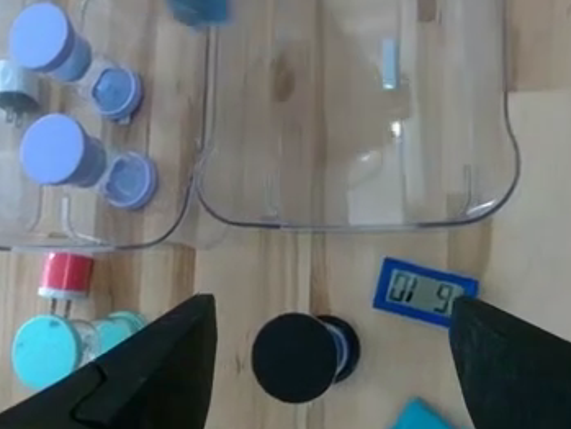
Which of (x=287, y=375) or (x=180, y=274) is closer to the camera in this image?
(x=287, y=375)

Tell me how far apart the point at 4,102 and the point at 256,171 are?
0.22 m

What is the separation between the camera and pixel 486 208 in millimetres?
360

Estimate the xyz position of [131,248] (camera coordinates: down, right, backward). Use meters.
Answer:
(0.026, -0.120, -0.412)

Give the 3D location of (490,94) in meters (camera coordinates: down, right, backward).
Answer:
(-0.084, 0.142, -0.372)

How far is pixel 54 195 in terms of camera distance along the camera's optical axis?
1.439 feet

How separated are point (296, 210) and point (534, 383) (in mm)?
318

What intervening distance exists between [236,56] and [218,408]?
26.8 centimetres

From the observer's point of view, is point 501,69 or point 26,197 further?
point 26,197

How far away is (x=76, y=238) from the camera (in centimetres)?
42.8

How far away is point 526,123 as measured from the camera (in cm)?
36.3

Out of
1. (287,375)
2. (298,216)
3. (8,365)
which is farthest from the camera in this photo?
(8,365)

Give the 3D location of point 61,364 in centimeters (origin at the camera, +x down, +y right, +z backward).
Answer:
(8.8, -13.2, -30.6)

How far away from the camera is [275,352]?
0.908 ft

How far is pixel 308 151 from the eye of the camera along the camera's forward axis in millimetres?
396

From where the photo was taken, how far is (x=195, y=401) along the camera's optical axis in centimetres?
8.9

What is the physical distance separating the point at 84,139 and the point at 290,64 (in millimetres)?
168

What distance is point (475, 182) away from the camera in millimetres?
364

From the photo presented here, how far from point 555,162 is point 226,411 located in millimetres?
285

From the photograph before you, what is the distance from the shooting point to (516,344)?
3.15 inches

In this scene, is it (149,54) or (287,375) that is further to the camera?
(149,54)

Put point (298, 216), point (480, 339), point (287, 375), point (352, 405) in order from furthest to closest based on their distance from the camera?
point (298, 216) → point (352, 405) → point (287, 375) → point (480, 339)

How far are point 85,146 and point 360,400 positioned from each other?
0.24 m
